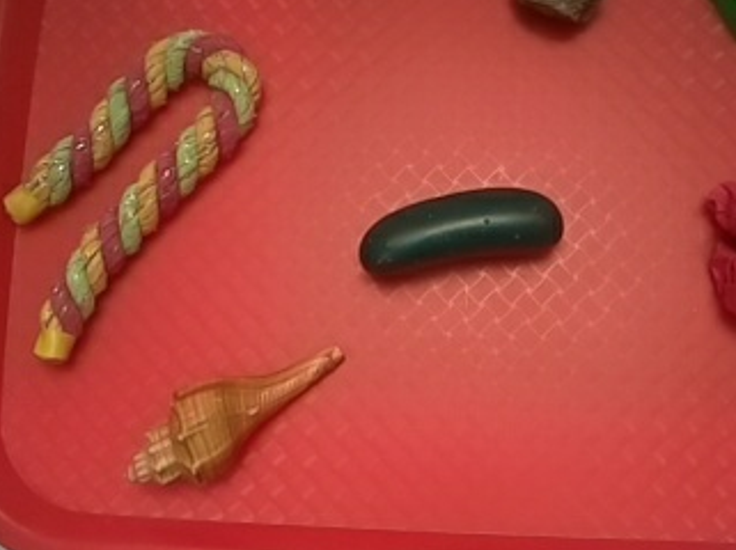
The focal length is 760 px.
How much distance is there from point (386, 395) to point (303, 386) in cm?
3.1

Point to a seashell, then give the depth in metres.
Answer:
(228, 418), 0.267 metres

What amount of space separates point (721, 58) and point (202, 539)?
27.2 centimetres

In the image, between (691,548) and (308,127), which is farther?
(308,127)

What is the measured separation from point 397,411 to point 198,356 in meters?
0.08

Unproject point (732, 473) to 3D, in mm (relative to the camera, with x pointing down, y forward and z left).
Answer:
(72, 263, -134)

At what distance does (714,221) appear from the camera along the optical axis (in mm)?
281

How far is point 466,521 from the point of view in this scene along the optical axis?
270mm

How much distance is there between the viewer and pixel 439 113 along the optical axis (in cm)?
30.3

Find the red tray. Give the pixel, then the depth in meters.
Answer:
(416, 97), 0.305 meters

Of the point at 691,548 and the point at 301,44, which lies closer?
the point at 691,548

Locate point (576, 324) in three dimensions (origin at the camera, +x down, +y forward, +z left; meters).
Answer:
(0.018, 0.280, -0.078)

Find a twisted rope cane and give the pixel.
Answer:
(179, 166)

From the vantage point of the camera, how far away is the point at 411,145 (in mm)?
301

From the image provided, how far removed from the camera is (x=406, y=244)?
27.3 cm

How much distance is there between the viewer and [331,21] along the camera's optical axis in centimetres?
31.6

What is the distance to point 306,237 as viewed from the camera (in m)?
0.30

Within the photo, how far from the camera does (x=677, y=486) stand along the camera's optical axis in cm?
26.5

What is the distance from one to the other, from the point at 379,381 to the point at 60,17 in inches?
7.99
